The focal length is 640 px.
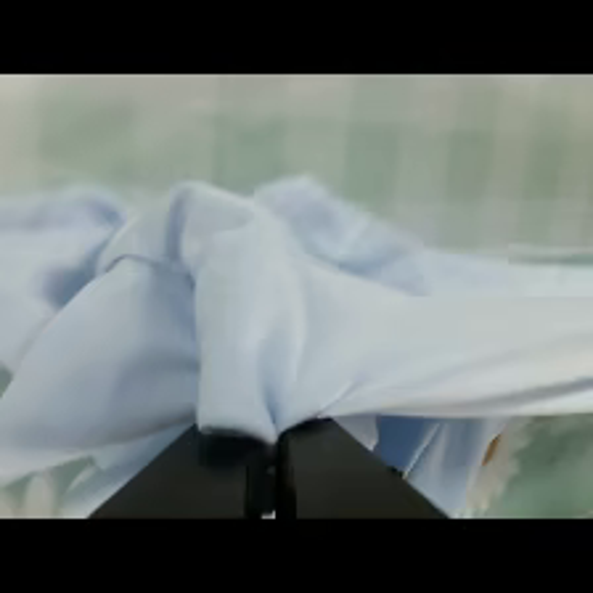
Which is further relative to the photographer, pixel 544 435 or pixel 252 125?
pixel 544 435

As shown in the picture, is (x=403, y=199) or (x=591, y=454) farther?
(x=591, y=454)

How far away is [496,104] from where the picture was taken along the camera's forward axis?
0.39 m

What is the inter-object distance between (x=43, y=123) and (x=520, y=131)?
296mm

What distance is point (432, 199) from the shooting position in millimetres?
379

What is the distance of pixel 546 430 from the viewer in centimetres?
51.4

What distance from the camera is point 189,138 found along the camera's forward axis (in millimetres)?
286

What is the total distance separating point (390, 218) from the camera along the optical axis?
364mm

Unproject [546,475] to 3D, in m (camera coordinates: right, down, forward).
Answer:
(0.224, 0.140, 0.528)

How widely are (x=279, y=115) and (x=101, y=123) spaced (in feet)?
0.29

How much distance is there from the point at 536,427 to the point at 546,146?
0.720 feet

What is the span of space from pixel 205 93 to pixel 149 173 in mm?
44

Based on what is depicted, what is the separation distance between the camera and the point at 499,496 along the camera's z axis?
497 millimetres

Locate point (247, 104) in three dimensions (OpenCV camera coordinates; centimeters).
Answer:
(-1.4, -9.5, 29.9)

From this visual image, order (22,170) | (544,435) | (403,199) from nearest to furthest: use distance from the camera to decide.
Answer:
(22,170)
(403,199)
(544,435)

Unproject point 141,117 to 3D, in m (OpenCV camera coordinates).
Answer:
(-0.058, -0.081, 0.272)

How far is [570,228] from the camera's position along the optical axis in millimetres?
463

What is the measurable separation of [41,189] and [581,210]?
0.38 metres

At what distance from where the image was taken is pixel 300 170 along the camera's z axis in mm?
323

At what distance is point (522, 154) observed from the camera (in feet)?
1.36

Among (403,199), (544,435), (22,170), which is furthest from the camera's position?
(544,435)

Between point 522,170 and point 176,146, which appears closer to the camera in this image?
point 176,146
